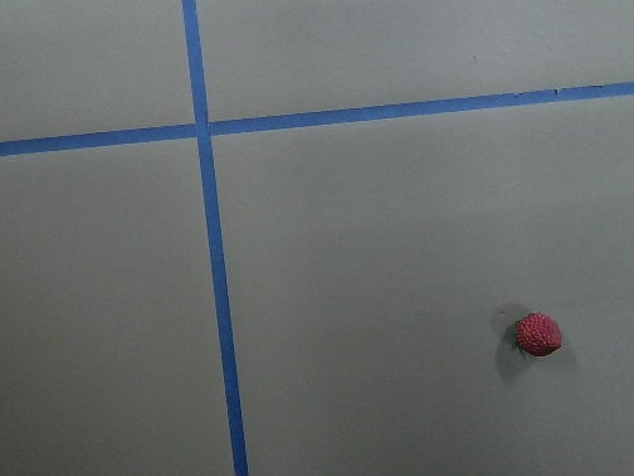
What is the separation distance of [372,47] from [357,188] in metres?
0.105

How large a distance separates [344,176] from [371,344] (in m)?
0.125

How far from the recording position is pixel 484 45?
1.424 ft

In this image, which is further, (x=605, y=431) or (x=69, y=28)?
(x=605, y=431)

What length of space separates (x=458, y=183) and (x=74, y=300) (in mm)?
291

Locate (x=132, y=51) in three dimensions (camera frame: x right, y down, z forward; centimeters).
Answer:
(-13.2, -13.4, 41.9)

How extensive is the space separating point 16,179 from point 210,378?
19.7cm

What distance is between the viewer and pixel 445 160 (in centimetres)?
43.4

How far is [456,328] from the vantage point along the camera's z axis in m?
0.437

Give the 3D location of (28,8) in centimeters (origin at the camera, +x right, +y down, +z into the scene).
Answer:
(-20.5, -16.3, 41.5)

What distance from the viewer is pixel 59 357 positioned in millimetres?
421

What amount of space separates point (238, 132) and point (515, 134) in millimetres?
207

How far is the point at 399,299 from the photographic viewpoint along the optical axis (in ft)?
1.425

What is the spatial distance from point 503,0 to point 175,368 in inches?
14.35

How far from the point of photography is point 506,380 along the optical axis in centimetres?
44.1

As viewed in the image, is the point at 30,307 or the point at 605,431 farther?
the point at 605,431

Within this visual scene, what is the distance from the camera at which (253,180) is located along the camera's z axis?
0.426 m

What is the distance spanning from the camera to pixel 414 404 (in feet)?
1.433

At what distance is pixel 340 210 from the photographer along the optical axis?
0.430 m

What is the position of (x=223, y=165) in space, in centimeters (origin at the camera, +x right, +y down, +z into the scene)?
(-6.8, -5.2, 42.4)
